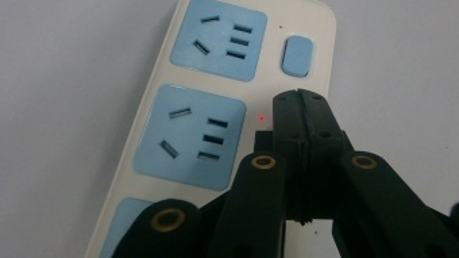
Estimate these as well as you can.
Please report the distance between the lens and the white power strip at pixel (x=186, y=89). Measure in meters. 0.115
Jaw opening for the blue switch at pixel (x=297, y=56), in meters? 0.012
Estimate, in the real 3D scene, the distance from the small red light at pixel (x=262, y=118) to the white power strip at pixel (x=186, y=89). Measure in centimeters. 3.2
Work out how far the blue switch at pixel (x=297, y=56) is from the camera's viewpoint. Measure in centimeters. 12.6
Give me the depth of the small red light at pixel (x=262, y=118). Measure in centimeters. 11.6
